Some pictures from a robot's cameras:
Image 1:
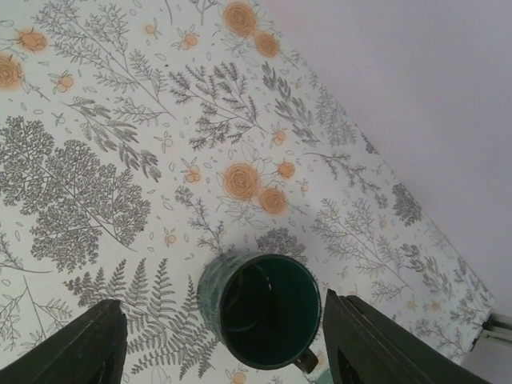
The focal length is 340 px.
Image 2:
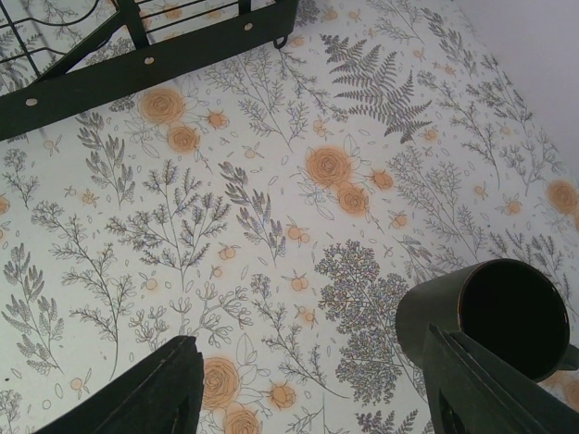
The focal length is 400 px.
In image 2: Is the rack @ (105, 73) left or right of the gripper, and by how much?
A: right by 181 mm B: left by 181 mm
B
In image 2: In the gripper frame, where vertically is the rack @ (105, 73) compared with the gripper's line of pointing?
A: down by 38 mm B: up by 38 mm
B
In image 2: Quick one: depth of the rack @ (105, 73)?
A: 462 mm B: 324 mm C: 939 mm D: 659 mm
B
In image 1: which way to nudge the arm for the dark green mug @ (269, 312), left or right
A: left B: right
B
